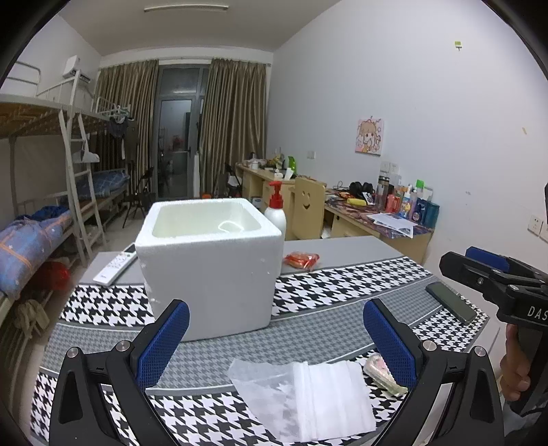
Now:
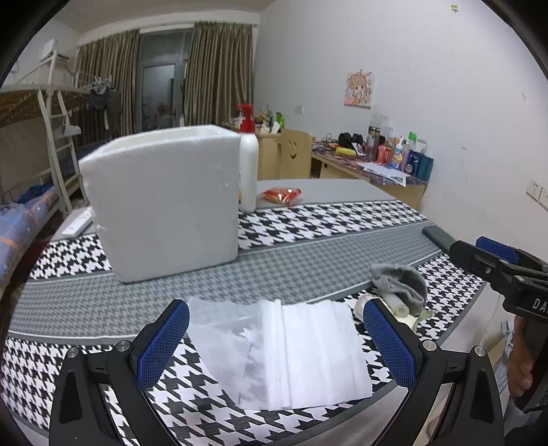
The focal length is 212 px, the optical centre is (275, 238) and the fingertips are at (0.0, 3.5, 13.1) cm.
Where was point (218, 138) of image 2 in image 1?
[264, 236]
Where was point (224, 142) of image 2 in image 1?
[269, 240]
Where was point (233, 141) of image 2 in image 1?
[276, 239]
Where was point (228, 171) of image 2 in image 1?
[270, 262]
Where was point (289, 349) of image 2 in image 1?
[315, 398]
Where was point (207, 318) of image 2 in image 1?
[249, 376]
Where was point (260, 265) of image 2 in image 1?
[289, 330]
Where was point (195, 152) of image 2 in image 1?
[245, 248]
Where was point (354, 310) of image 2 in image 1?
[364, 368]
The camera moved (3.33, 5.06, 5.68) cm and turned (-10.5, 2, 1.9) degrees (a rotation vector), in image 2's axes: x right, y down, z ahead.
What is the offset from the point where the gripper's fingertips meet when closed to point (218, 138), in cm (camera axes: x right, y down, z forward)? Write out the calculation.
Match in image 1: (264, 236)
Lens distortion: too large to triangulate
Depth ~ 18.2 cm
Right of the camera ~ -5.5 cm
Down from the camera ~ -9.6 cm
From the fingertips = (right, down, depth) - fingertips = (-5.5, -9.6, 18.2) - (0.0, 3.5, 13.1) = (-5.5, -13.1, 5.1) cm
Is that point where the fingertips would close? no
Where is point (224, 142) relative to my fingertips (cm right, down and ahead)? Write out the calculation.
Match in image 1: (269, 240)
Lens distortion: too large to triangulate
Depth ~ 18.7 cm
Right of the camera ~ -5.0 cm
Down from the camera ~ -9.4 cm
From the fingertips = (right, down, depth) - fingertips = (-5.0, -9.4, 18.7) - (0.0, 3.5, 13.1) = (-5.0, -12.9, 5.6) cm
Is that point where the fingertips would close? no
